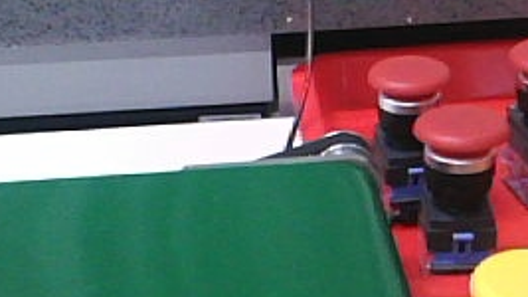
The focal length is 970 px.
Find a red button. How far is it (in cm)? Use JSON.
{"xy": [402, 78], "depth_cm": 44.1}
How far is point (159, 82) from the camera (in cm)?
59.4
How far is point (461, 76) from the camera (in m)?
0.58
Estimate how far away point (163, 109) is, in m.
0.60
